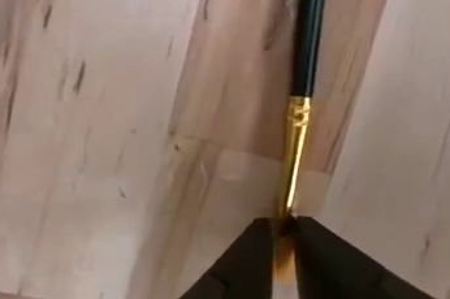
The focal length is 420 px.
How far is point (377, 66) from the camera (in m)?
0.105
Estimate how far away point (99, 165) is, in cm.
10.1
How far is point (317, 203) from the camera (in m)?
0.110
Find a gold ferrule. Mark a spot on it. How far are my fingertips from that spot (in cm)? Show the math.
Where the fingertips would meet: at (289, 232), depth ≈ 10.9 cm
Gold ferrule: at (299, 102), depth ≈ 10.4 cm
Ahead = object depth − fingertip depth = 10.4 − 10.9 = -0.5 cm
Right of the fingertips ≈ 0.2 cm
Down from the fingertips ≈ -3.3 cm
Straight-line distance = √(ahead² + right² + down²) = √((-0.5)² + 0.2² + (-3.3)²) = 3.3 cm
